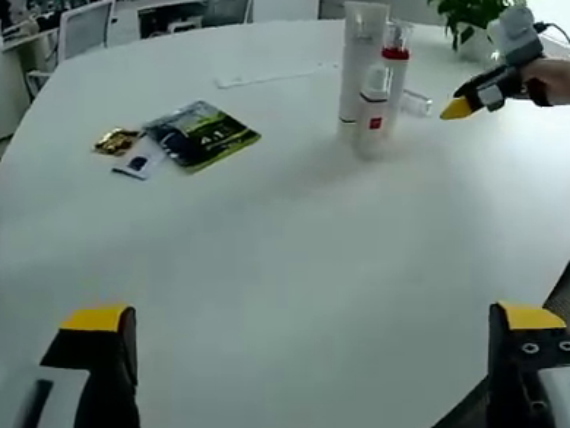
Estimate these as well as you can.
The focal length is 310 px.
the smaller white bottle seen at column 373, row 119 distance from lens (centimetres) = 33.7
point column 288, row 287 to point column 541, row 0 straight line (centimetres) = 264.9
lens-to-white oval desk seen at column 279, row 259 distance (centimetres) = 26.8
